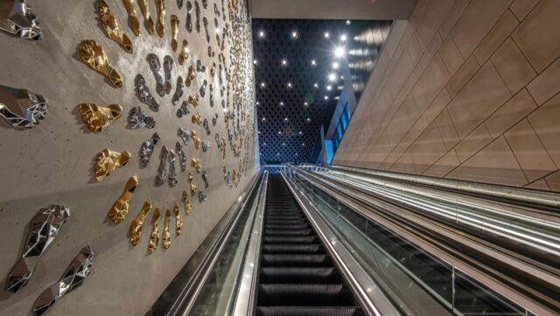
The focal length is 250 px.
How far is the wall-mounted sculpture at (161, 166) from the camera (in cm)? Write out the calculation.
Edge pixels: (165, 146), (158, 186)
Real span ~ 24.4 cm
Span in the image = sqrt((165 - 158)**2 + (186 - 146)**2) = 41 px
Distance = focal length * real span / span in the image = 250 * 24.4 / 41 = 148.8 cm
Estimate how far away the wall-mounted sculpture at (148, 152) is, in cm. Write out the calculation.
Edge pixels: (156, 132), (140, 167)
Real span ~ 19.8 cm
Span in the image = sqrt((156 - 140)**2 + (167 - 132)**2) = 38 px
Distance = focal length * real span / span in the image = 250 * 19.8 / 38 = 130.3 cm
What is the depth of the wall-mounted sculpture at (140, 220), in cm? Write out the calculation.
Edge pixels: (147, 200), (130, 244)
Real span ~ 22.9 cm
Span in the image = sqrt((147 - 130)**2 + (244 - 200)**2) = 47 px
Distance = focal length * real span / span in the image = 250 * 22.9 / 47 = 121.8 cm
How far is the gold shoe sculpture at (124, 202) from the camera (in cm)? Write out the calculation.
Edge pixels: (137, 177), (110, 221)
Real span ~ 22.7 cm
Span in the image = sqrt((137 - 110)**2 + (221 - 177)**2) = 52 px
Distance = focal length * real span / span in the image = 250 * 22.7 / 52 = 109.1 cm
